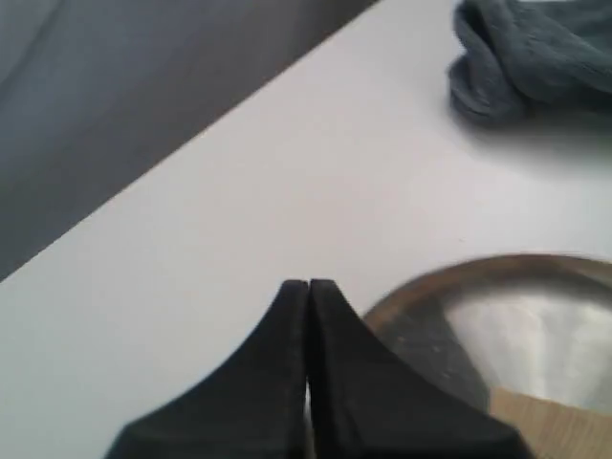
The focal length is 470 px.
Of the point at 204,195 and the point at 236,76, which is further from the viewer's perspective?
the point at 236,76

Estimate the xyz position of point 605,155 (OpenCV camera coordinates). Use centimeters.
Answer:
(22.0, -3.9, 34.7)

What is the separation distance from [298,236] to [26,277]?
0.934ft

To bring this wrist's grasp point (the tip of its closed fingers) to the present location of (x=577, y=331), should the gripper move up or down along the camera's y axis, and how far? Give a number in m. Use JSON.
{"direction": "down", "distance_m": 0.040}

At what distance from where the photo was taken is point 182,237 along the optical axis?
1.424ft

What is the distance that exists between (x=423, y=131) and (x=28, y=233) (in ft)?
2.390

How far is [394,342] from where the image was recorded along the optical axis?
305mm

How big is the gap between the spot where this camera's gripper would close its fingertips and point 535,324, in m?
0.219

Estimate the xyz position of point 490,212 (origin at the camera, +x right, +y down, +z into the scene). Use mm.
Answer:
(137, 3, 348)

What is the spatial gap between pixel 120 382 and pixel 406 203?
0.861 feet

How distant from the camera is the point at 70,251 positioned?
1.550ft

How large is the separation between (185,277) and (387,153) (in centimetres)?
20.7

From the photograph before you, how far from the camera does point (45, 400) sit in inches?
14.80

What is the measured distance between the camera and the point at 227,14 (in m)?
0.876

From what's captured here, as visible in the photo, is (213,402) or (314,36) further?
(314,36)

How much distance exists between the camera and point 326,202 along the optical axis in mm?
404

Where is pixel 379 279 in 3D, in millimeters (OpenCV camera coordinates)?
(55, 52, 344)

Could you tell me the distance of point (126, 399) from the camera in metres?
0.353

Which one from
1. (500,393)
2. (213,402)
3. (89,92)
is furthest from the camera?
(89,92)

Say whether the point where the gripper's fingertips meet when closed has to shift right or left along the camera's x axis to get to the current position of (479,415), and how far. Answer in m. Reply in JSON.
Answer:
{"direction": "right", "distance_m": 0.020}

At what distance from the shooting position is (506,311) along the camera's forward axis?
0.296 meters

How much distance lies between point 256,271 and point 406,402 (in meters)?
0.326

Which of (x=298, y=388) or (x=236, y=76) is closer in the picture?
(x=298, y=388)

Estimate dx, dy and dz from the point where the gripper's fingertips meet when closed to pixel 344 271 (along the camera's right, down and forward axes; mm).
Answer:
(29, 16, 238)

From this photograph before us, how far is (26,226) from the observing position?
823 mm

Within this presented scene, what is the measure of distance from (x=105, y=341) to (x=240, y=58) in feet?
2.215

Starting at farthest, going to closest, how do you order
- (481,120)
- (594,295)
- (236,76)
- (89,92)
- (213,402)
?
(236,76) > (89,92) > (481,120) > (594,295) > (213,402)
